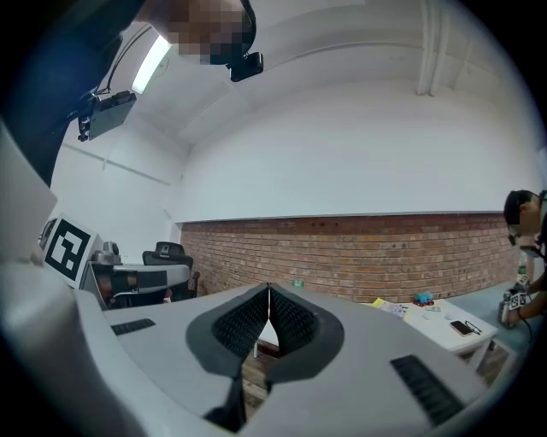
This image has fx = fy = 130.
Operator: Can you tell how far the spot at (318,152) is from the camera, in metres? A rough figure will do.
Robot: 1.01 m
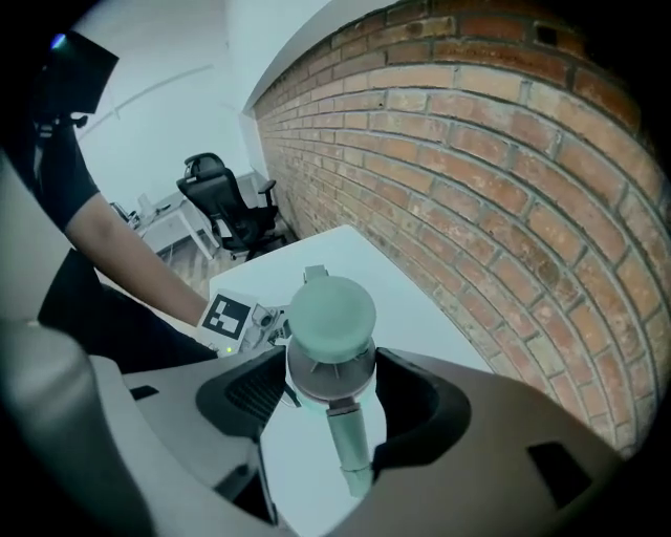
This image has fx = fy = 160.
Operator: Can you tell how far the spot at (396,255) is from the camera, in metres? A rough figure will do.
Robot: 0.50 m
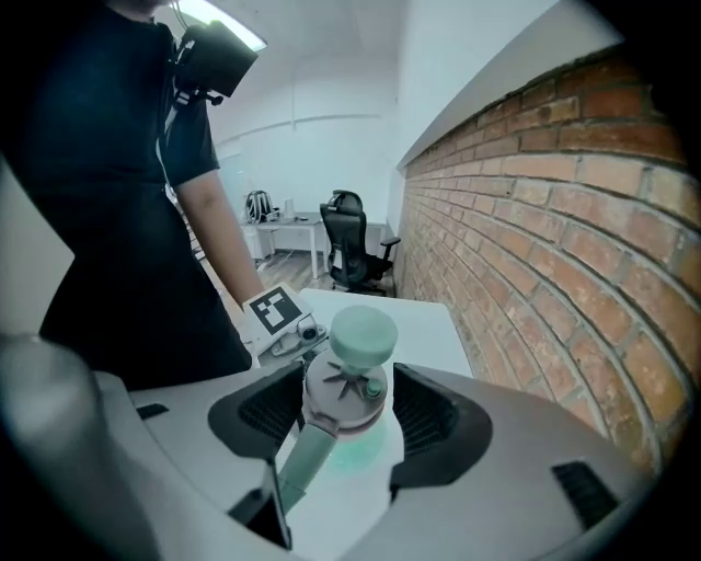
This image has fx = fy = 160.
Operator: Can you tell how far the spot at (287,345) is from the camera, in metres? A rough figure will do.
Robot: 0.20 m
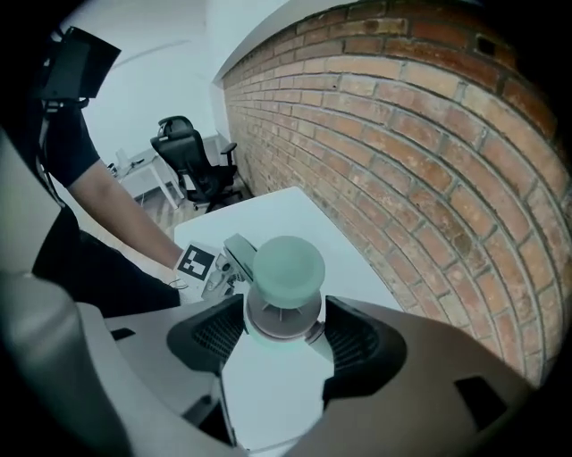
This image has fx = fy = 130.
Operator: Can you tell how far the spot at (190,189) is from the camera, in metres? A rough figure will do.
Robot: 1.12 m
